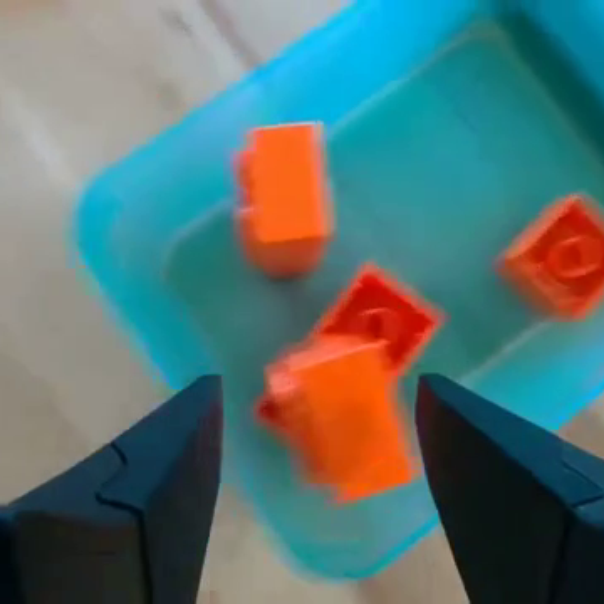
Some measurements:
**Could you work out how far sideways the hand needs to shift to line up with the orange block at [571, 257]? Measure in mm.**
I'd say 93 mm right.

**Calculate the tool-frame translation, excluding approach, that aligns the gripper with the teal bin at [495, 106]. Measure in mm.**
The gripper should go 77 mm right and 53 mm up.

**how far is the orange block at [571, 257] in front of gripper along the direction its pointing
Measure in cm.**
8.8 cm forward.

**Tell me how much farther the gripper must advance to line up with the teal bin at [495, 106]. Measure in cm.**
Close to 13.4 cm.

